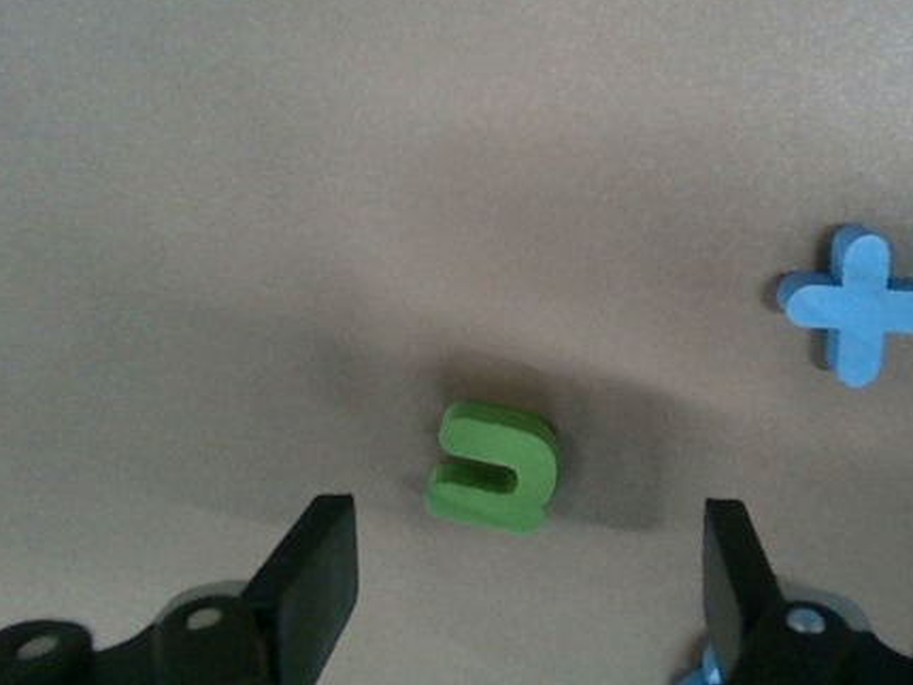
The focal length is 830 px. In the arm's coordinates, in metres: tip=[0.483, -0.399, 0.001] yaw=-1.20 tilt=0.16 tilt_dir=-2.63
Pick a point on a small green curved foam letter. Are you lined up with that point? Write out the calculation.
Small green curved foam letter: pixel (492, 466)
Spot straight below the gripper: (529, 536)
Gap right in the picture: about -0.007 m
Gap up in the picture: about 0.018 m
Picture right, in the arm's axes = (cos(yaw), sin(yaw)) = (cos(-1.20), sin(-1.20)) = (0.362, -0.932)
Picture up, in the arm's axes = (-sin(yaw), cos(yaw)) = (0.932, 0.362)
Move = gap right * picture right + gap up * picture up = -0.007 * (0.362, -0.932) + 0.018 * (0.932, 0.362) = (0.014, 0.013) m
Goal = tip + move = (0.483, -0.399) + (0.014, 0.013) = (0.497, -0.386) m
Length of the move = sqrt(0.014^2 + 0.013^2) = 0.019 m
Lined up (within 0.02 m)? 0.019 < 0.02, so yes
